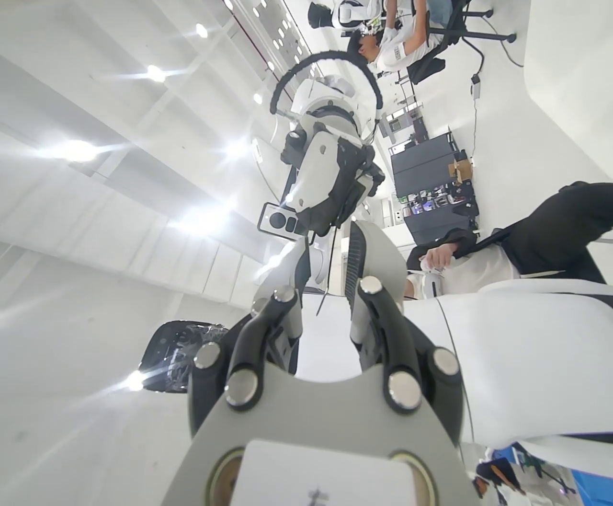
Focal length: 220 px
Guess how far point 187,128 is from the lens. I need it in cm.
Estimated at 434.0 centimeters.

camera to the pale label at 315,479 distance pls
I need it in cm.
Approximately 4.4 centimeters.

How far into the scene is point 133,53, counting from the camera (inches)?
Somewhere near 150.0 inches.

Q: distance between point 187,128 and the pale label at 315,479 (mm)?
About 5593 millimeters.

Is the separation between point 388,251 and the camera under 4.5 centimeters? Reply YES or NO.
NO

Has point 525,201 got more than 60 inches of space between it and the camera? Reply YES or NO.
YES

